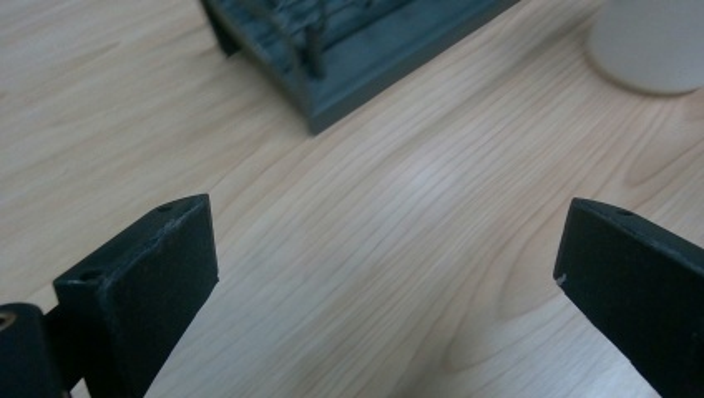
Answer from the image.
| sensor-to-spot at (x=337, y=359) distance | 132 millimetres. |
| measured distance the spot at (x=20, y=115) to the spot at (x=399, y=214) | 232 millimetres. |
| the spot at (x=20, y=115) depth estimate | 213 millimetres. |
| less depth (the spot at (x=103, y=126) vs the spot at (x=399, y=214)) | The spot at (x=399, y=214). |
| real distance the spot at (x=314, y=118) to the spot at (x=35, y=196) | 146 millimetres. |
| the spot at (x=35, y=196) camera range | 180 millimetres. |
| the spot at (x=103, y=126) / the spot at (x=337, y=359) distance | 183 millimetres. |
